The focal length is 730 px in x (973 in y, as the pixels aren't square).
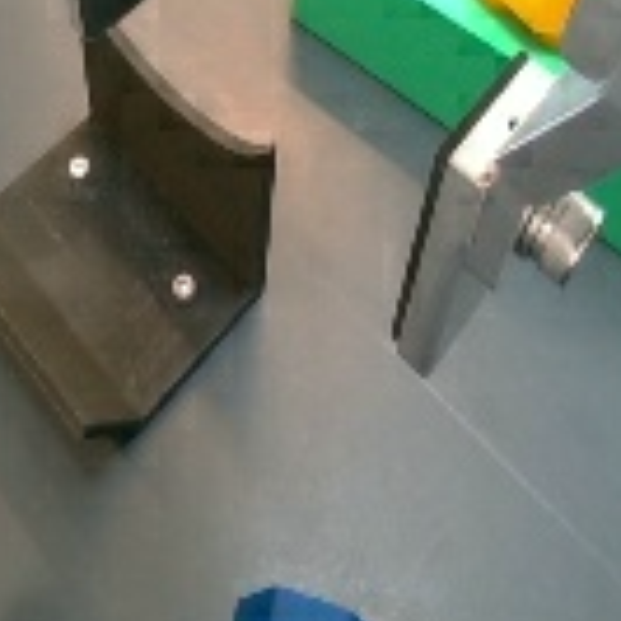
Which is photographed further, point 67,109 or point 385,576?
point 67,109

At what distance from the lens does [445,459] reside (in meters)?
0.32

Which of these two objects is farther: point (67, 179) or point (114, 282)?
point (67, 179)

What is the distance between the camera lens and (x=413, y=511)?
30.7 centimetres

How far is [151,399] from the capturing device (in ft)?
1.00

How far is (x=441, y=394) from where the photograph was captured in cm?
33.2

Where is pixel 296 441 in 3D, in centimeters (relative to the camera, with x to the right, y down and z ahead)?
(-0.7, 4.2, 31.4)

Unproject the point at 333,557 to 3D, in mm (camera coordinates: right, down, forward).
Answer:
(9, 74, 295)

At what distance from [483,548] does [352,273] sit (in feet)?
0.36

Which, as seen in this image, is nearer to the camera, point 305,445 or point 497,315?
point 305,445

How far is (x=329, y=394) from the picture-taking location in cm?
32.5

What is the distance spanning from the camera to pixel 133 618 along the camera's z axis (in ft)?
0.90

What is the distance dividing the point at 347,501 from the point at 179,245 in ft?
0.39

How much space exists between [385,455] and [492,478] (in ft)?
0.15

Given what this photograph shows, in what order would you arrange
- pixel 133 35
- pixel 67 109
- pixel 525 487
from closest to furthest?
pixel 525 487, pixel 67 109, pixel 133 35

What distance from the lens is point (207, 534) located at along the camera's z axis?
29.2cm

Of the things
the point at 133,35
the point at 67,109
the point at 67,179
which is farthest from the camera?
the point at 133,35

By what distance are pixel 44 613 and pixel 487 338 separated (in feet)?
0.70

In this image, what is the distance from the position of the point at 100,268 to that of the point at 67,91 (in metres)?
0.10

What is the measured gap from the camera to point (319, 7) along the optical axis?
1.347 ft

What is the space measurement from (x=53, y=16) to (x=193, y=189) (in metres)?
0.15

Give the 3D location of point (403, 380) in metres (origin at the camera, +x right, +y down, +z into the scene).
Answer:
(0.041, 0.023, 0.333)

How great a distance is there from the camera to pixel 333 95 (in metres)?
0.41
